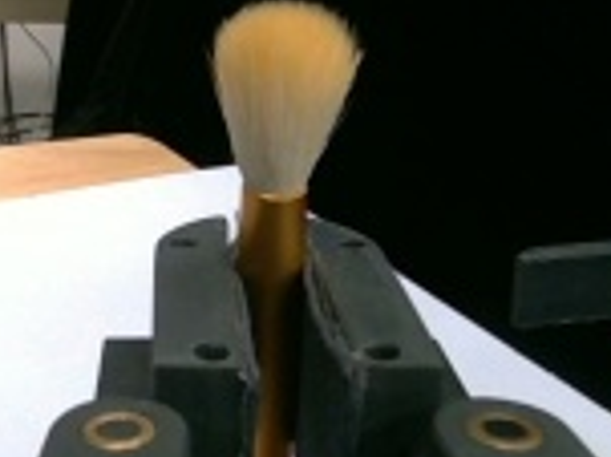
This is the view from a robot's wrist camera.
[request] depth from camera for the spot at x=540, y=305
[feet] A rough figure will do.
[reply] 1 foot
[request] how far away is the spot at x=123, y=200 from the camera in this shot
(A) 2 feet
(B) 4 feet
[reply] (A) 2 feet
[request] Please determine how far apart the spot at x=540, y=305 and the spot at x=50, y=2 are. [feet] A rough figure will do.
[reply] 5 feet
